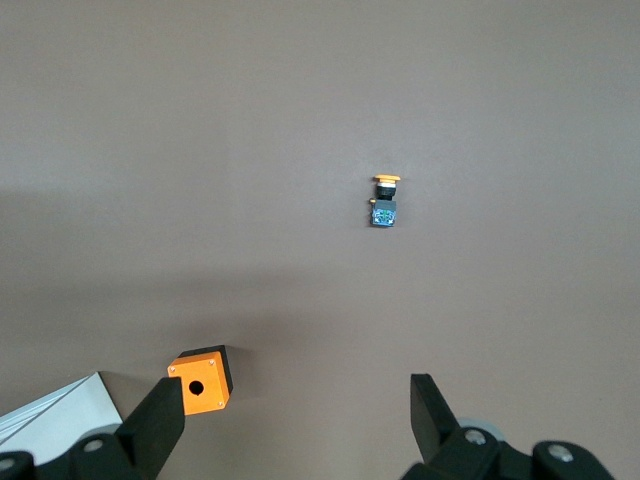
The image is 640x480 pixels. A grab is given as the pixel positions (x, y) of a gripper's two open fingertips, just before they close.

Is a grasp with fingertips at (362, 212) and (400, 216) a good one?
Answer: Yes

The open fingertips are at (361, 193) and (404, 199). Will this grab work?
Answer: Yes

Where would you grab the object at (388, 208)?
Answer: [[364, 199], [399, 203]]

